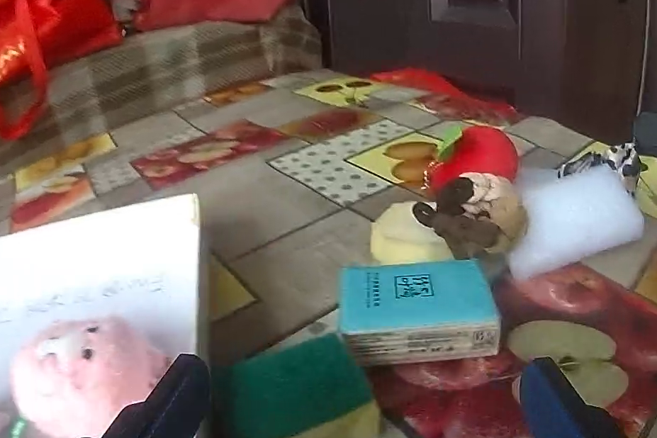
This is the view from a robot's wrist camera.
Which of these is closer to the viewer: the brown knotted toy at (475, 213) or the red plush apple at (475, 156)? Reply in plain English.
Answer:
For the brown knotted toy at (475, 213) versus the red plush apple at (475, 156), closer to the camera is the brown knotted toy.
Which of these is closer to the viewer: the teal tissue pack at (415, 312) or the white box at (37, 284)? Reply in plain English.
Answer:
For the teal tissue pack at (415, 312) versus the white box at (37, 284), closer to the camera is the teal tissue pack.
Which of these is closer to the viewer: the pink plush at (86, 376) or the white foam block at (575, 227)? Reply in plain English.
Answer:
For the pink plush at (86, 376) versus the white foam block at (575, 227), closer to the camera is the pink plush.
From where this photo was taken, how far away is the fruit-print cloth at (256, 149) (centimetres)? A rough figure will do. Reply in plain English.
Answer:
The range from the camera to the fruit-print cloth at (256, 149) is 44 centimetres.
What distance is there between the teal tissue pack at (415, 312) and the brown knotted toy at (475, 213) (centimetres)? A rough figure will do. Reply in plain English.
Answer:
The 3D distance between the teal tissue pack at (415, 312) and the brown knotted toy at (475, 213) comes to 7 centimetres.
